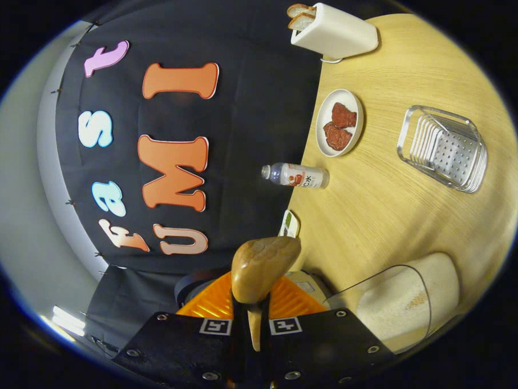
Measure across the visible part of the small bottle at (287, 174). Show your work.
True size ≈ 19.2 cm
Opposite edges: (260, 172), (329, 178)
Size in the image = √((329 − 260)² + (178 − 172)²) = 69 px
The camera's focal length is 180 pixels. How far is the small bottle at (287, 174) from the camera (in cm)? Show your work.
Distance = focal length × true size ÷ size in the image = 180 × 19.2 ÷ 69 = 50.1 cm
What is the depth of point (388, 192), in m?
0.27
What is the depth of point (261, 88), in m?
0.56
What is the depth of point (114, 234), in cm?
85.1
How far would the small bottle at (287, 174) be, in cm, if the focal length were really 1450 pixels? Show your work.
Distance = focal length × true size ÷ size in the image = 1450 × 19.2 ÷ 69 = 403.5 cm
